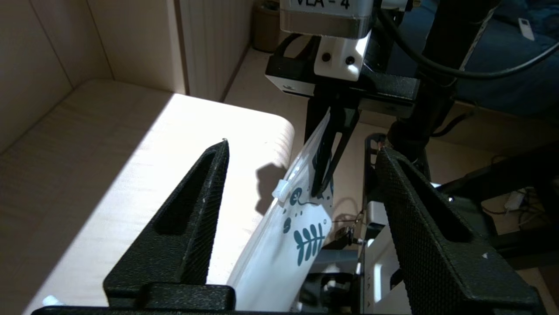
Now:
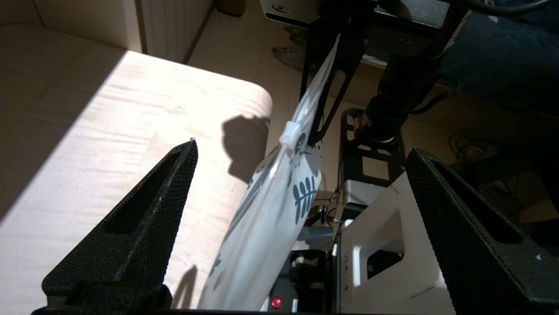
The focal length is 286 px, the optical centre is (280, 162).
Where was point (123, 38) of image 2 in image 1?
[170, 82]
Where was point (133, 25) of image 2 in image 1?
[179, 74]
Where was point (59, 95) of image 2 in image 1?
[123, 131]
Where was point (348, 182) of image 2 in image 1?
[371, 203]
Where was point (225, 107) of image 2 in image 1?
[252, 137]
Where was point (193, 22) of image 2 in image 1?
[230, 62]
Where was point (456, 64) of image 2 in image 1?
[489, 84]
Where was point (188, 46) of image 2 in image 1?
[226, 83]
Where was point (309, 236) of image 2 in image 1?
[340, 259]
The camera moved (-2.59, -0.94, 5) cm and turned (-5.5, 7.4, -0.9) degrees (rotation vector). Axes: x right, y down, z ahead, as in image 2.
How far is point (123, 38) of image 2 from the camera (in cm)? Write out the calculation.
Match in image 1: (170, 82)
Lens distortion: small
Corrected for the turn = (170, 82) rotated by (5.5, -7.4, 0.9) degrees = (122, 43)
Disparity in y = 43 - 38 = 5 px, too small to triangulate
Depth: about 37.9 cm
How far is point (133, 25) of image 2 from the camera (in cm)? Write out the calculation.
Match in image 1: (179, 74)
Lens distortion: small
Corrected for the turn = (179, 74) rotated by (5.5, -7.4, 0.9) degrees = (132, 35)
Disparity in y = 35 - 25 = 10 px
Pixels from centre = 35 - 162 = -127 px
Depth = (focal length * move down - pixels from centre * move ahead) / disparity = (286 * (-0.94) - (-127) * 5) / 10 = (-268.84 - (-635)) / 10 = 366.16 / 10 = 36.6 cm
